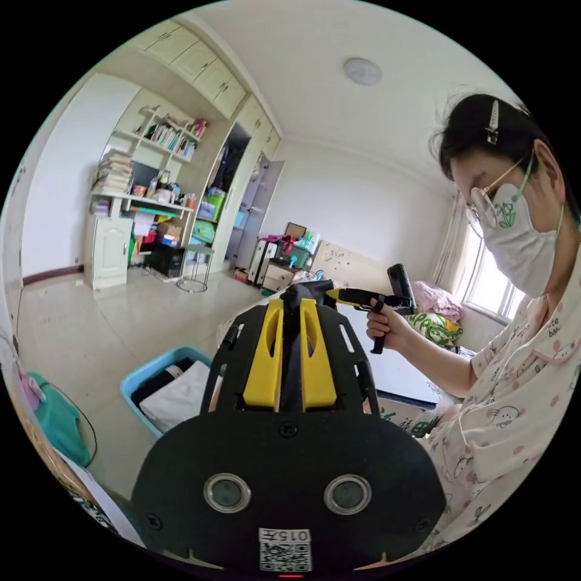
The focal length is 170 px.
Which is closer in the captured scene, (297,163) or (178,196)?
(178,196)

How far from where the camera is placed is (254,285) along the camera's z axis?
3900 millimetres

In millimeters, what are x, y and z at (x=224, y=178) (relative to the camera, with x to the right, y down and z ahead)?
(-1414, -2469, 2897)

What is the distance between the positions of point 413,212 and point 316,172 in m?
2.557

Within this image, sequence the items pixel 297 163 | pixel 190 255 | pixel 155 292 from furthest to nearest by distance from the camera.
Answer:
pixel 297 163 → pixel 190 255 → pixel 155 292

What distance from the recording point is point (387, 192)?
3266 mm

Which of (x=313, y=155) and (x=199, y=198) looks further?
(x=313, y=155)

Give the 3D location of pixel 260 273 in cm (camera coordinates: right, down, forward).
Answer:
(-69.3, -52.5, 372.2)

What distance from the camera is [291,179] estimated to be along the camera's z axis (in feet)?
12.031

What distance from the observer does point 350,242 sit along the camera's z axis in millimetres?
3724

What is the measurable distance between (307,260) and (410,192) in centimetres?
320.5

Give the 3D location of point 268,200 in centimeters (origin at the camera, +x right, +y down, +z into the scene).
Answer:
(-58.6, -243.3, 386.0)

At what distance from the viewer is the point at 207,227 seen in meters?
3.062

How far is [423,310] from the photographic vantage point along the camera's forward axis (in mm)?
2376

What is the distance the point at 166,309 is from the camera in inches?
77.15

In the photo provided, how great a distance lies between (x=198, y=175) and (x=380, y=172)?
4.058 metres

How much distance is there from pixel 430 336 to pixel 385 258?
2121 millimetres

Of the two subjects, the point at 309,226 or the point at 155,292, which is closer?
the point at 155,292

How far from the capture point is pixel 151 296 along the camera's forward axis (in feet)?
6.706

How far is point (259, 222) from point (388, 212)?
3179 millimetres

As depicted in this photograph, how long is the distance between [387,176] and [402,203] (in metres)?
0.779

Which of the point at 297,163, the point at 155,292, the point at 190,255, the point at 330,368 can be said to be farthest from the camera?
the point at 297,163

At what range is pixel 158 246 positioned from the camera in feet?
8.017
